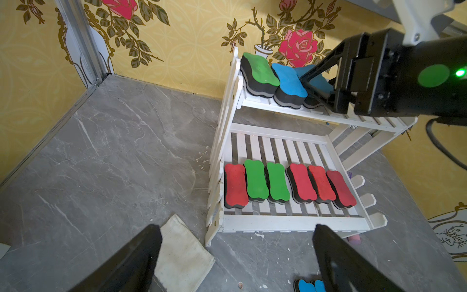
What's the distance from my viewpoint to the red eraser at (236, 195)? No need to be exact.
10 in

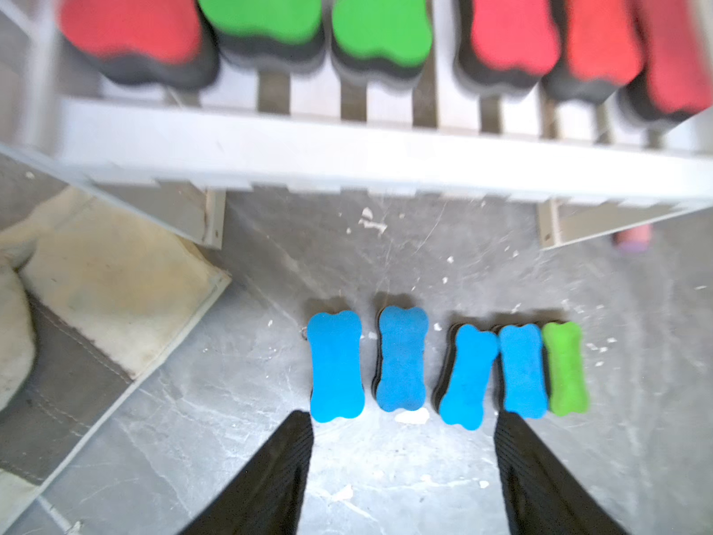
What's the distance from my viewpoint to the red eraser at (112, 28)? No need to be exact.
3 in

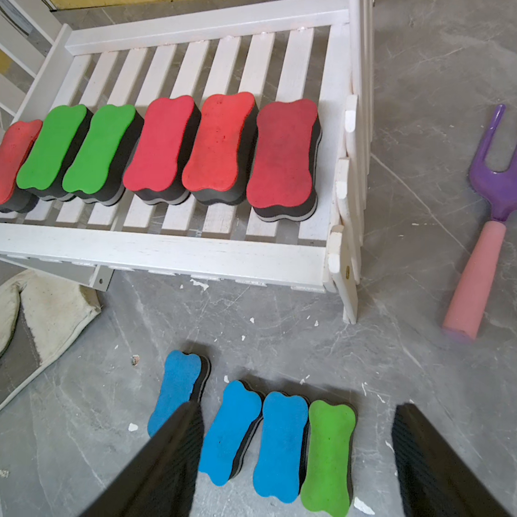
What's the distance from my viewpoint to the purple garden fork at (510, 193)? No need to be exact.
11 in

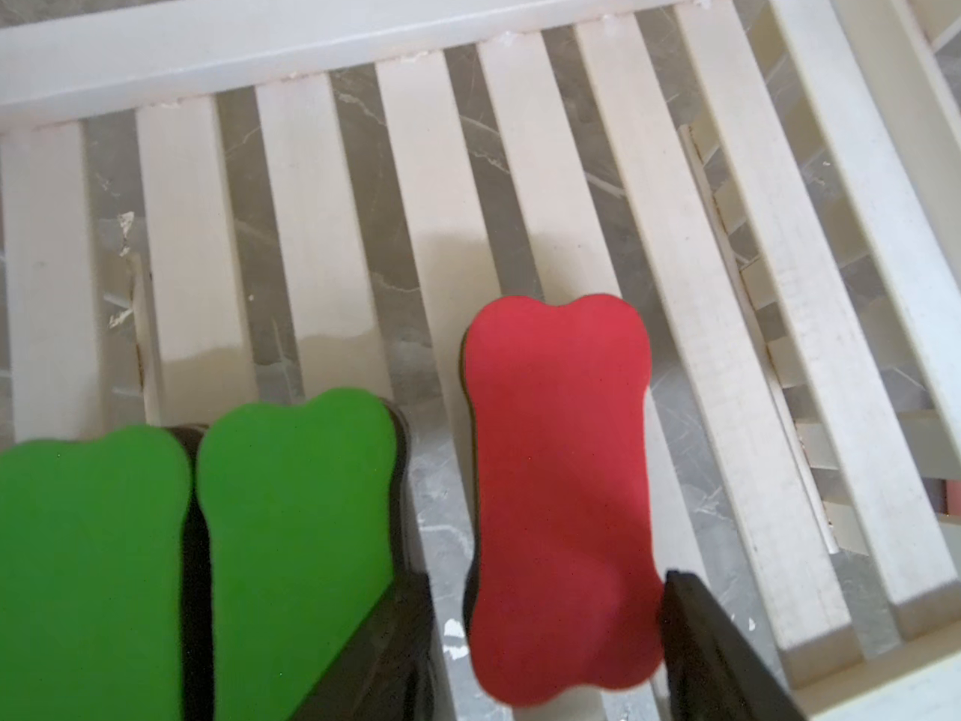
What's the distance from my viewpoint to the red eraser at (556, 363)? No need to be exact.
4 in

